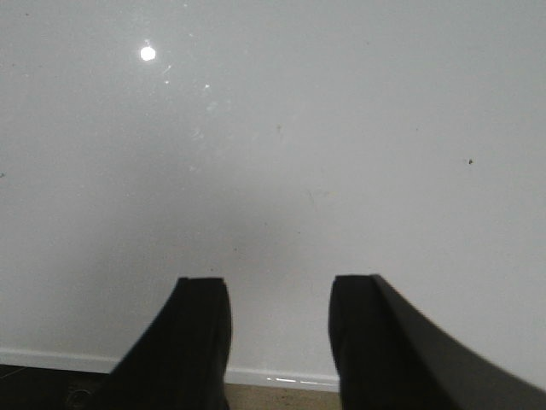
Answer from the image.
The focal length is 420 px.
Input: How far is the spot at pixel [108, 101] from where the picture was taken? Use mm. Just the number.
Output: 322
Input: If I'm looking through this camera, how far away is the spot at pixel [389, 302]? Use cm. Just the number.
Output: 10
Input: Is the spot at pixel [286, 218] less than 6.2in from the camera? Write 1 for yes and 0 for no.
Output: 0
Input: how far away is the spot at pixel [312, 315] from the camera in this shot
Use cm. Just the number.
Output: 29
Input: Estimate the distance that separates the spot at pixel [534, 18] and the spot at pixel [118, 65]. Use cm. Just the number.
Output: 35
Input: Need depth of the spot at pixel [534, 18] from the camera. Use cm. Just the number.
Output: 37
